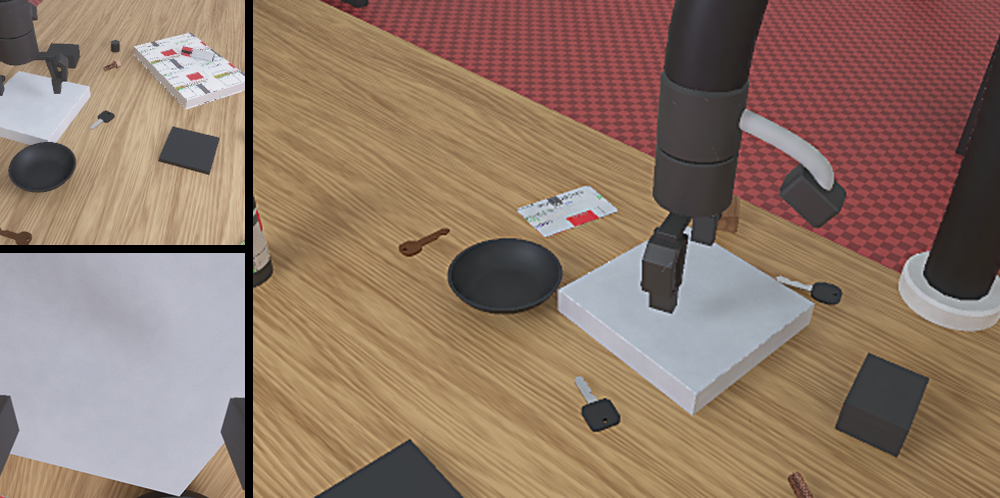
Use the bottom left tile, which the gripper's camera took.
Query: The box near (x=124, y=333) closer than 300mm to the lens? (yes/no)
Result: Yes.
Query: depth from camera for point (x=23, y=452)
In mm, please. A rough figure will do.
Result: 162mm from the camera.
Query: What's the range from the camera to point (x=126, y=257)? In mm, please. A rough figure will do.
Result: Estimated at 107mm.
